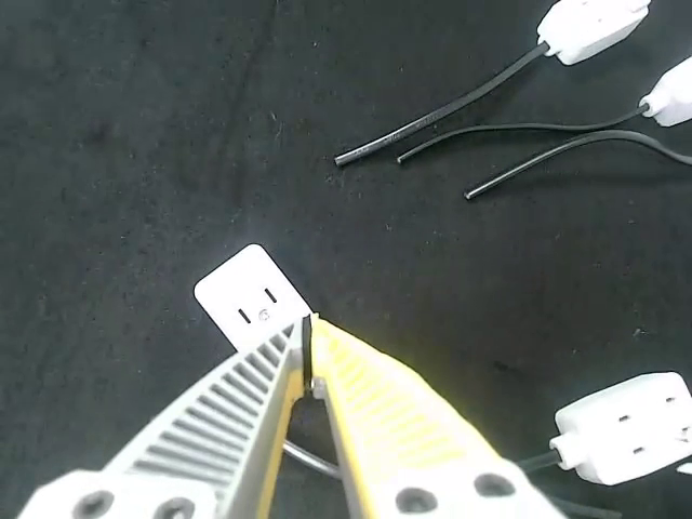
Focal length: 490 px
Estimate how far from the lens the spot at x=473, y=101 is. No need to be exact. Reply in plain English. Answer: Roughly 9 in.
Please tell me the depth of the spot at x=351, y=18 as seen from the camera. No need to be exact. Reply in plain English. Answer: Roughly 10 in from the viewpoint.
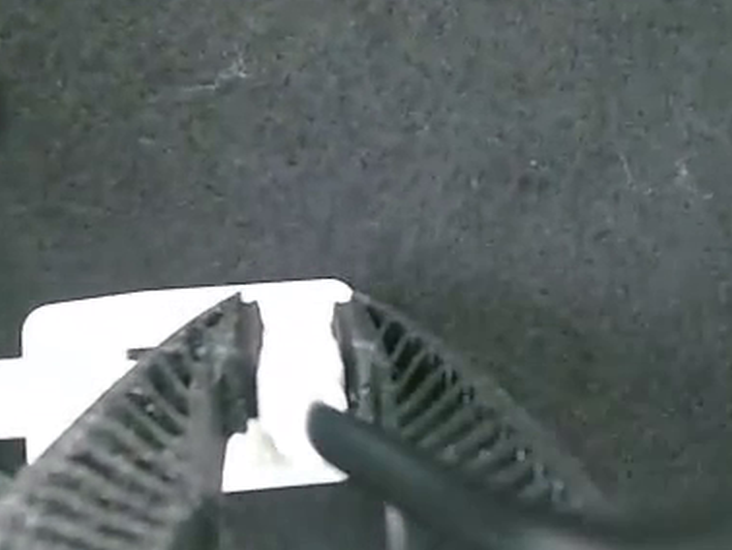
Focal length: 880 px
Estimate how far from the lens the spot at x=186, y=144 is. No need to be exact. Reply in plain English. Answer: Roughly 6 in.
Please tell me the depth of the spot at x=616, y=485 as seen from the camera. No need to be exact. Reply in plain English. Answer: Roughly 6 in from the viewpoint.
